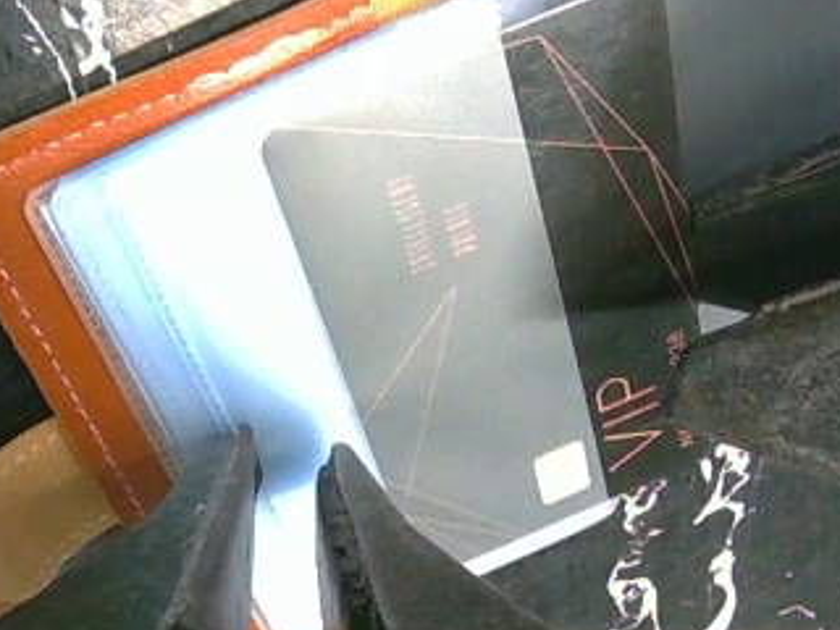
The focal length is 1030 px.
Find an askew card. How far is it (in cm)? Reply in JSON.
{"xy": [489, 221], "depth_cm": 14.0}
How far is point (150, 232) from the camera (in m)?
0.128
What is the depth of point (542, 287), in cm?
14.8
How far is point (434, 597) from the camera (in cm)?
8.8
